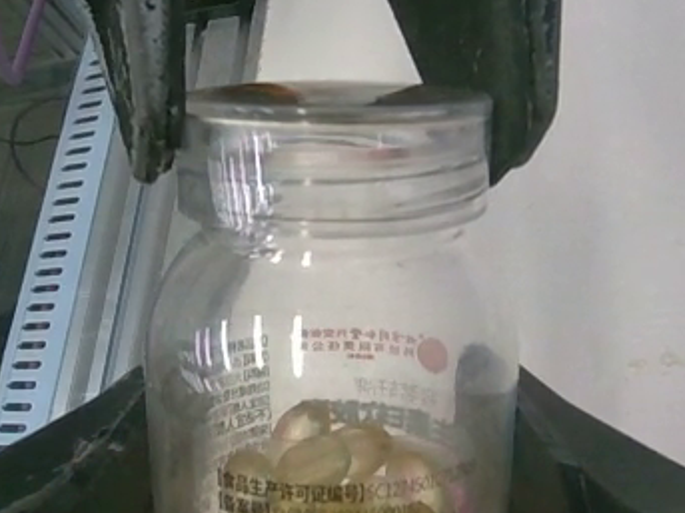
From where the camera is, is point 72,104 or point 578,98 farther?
point 72,104

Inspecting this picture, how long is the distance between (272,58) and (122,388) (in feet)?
1.155

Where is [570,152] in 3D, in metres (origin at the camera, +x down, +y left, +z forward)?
(-0.048, -0.106, 0.363)

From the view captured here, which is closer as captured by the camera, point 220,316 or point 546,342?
point 220,316

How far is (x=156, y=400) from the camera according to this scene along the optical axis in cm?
9.7

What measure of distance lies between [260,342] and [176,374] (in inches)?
0.52

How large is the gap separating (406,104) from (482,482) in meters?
0.047

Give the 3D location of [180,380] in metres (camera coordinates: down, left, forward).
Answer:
(0.014, 0.019, 0.090)

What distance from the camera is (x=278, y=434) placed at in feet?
0.278

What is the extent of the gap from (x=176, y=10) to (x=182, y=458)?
0.051 meters

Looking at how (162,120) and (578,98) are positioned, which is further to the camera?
(578,98)

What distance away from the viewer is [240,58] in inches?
17.93

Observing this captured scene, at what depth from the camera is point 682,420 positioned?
11.83 inches

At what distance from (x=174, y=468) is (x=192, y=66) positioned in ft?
1.313

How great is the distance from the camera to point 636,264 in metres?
0.332

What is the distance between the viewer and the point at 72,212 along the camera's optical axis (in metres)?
0.441

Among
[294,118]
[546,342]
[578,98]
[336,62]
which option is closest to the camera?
[294,118]

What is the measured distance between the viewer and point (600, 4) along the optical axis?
0.392m

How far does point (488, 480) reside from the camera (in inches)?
3.82

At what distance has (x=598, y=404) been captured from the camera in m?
0.312

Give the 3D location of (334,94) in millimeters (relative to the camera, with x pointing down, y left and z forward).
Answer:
(-19, 1, 91)

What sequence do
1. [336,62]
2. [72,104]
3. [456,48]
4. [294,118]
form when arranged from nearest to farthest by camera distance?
1. [294,118]
2. [456,48]
3. [336,62]
4. [72,104]

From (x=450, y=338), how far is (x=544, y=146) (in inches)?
11.76
